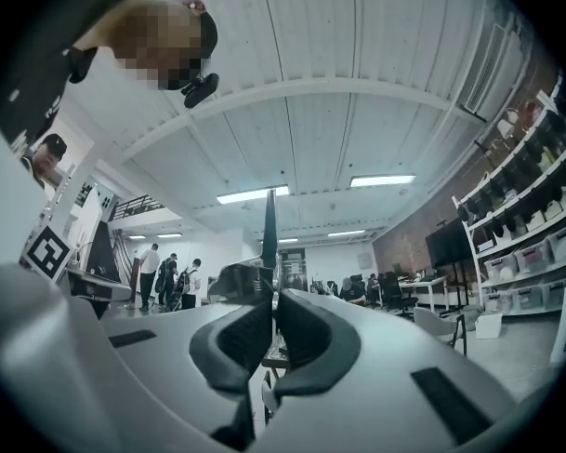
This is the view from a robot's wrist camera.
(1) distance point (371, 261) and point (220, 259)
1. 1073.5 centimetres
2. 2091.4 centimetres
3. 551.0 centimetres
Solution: 3.
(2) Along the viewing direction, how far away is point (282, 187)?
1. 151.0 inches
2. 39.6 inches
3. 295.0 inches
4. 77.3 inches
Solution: 4.
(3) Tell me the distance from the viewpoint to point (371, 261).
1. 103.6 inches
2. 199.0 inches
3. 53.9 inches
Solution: 2.
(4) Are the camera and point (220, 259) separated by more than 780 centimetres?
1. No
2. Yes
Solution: 1.
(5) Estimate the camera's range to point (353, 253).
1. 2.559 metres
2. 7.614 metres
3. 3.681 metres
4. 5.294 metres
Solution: 4.
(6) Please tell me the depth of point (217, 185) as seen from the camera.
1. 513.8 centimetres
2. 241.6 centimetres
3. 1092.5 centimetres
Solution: 2.
